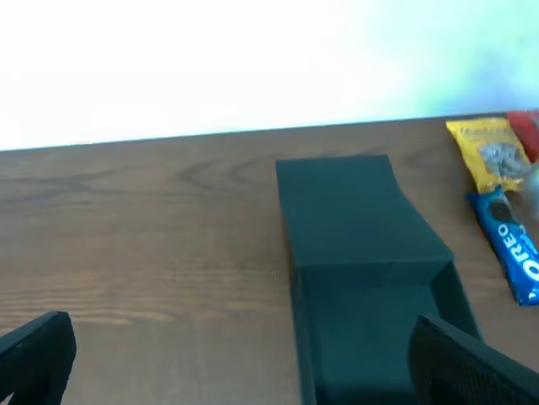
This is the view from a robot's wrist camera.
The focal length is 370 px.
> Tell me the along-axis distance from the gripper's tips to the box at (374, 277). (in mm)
323 mm.
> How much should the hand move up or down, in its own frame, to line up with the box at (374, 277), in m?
Down 0.231 m.
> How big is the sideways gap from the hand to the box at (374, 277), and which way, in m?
Right 0.182 m.
